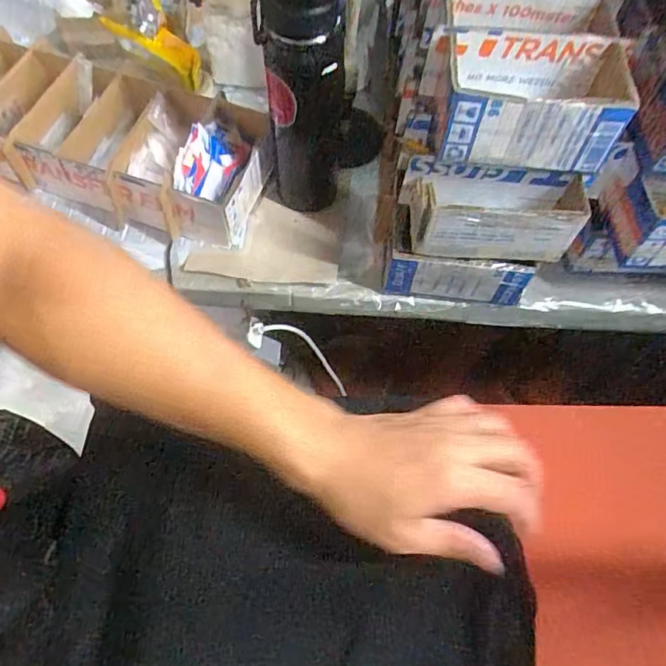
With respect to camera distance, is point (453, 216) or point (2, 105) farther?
point (2, 105)

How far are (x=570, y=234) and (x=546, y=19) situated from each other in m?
0.218

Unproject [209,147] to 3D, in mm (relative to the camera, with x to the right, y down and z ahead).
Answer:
(-151, -229, 625)

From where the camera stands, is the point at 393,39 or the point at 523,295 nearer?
the point at 523,295

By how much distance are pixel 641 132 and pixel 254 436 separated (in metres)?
0.474

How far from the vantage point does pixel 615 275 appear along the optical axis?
2.063 ft

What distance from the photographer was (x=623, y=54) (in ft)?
1.534

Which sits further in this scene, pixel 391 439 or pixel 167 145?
pixel 167 145

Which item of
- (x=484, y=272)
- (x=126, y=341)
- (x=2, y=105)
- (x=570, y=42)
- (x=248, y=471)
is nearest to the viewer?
(x=126, y=341)

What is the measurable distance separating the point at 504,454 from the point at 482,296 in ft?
1.033

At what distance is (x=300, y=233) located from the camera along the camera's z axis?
2.120 ft

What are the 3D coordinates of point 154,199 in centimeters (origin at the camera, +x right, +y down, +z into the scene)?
(-20.9, -15.5, 59.3)

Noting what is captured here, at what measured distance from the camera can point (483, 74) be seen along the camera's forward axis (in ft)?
1.596

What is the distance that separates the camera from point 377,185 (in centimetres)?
67.8

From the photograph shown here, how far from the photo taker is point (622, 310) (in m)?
0.607

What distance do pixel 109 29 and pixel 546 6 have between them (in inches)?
22.70

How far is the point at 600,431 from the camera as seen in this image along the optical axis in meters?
0.402

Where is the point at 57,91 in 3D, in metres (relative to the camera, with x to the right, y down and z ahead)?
(-0.361, -0.316, 0.665)

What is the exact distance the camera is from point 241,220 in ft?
2.044

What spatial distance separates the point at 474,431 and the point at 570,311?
0.365 meters

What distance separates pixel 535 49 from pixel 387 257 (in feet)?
0.772

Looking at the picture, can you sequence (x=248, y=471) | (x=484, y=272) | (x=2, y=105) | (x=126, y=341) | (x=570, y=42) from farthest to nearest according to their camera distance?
(x=2, y=105) → (x=484, y=272) → (x=570, y=42) → (x=248, y=471) → (x=126, y=341)

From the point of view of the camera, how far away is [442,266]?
0.542m
